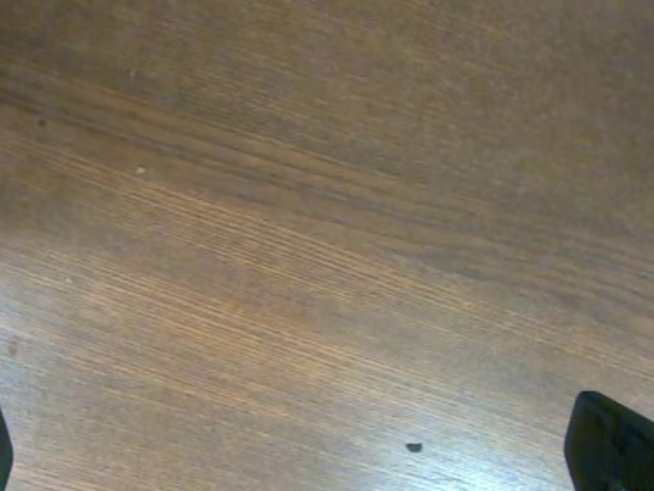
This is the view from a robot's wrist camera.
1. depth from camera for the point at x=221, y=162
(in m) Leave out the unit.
0.274
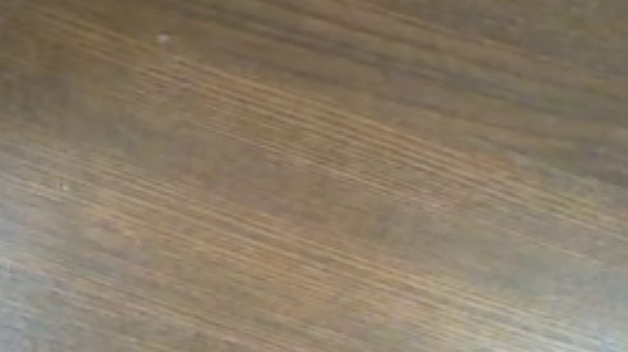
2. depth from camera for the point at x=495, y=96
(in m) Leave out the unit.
0.276
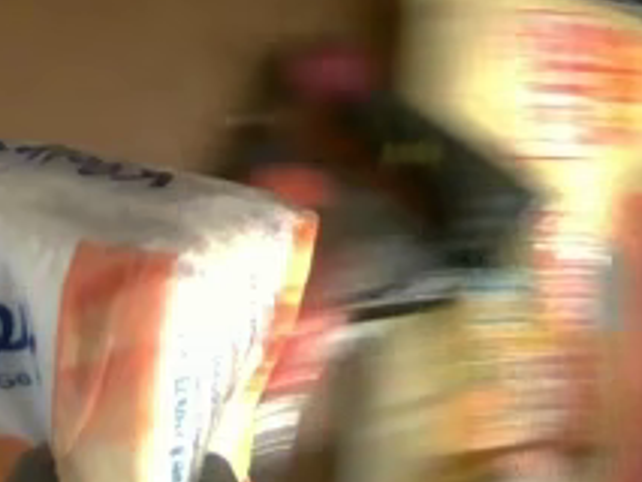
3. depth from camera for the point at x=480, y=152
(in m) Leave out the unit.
0.265
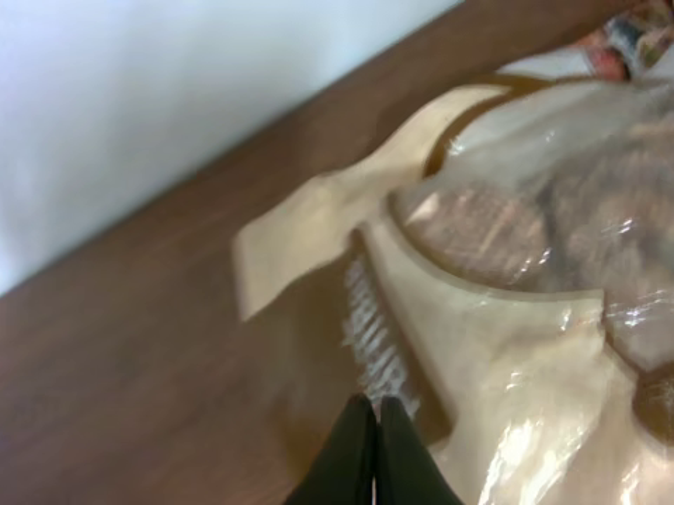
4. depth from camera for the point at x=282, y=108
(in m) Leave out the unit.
0.218
